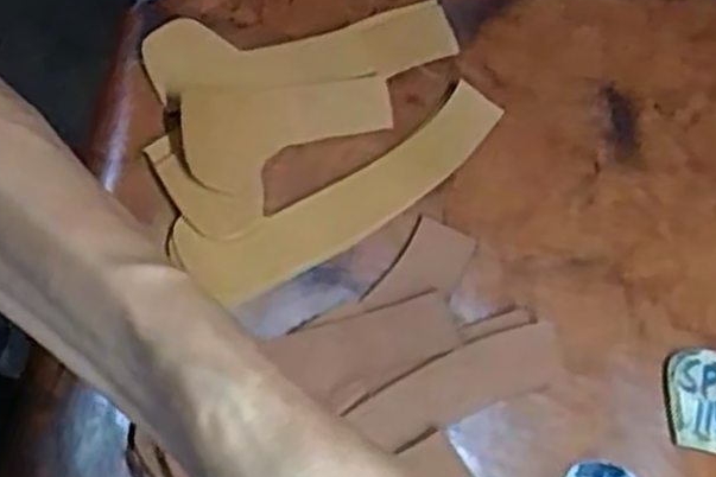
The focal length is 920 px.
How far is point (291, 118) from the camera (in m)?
0.530
